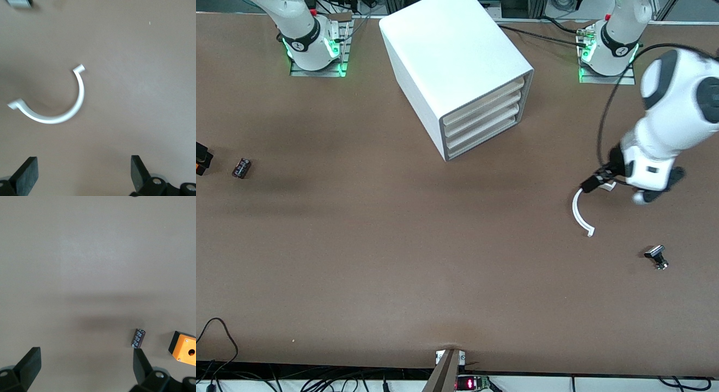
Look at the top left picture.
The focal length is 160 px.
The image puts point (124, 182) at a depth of 47.2 centimetres.
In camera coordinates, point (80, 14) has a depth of 36.1 centimetres.
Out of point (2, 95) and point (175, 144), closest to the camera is point (2, 95).
